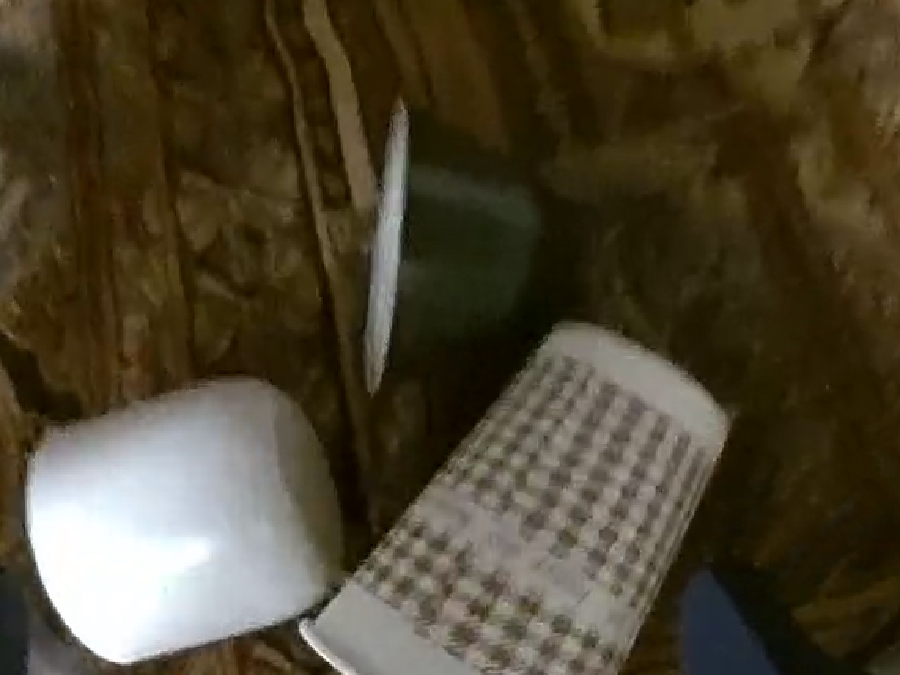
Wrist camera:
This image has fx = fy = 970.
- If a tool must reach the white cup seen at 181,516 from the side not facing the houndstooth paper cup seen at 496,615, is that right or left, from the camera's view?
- left
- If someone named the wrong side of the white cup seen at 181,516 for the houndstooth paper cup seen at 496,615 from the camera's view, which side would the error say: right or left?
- left
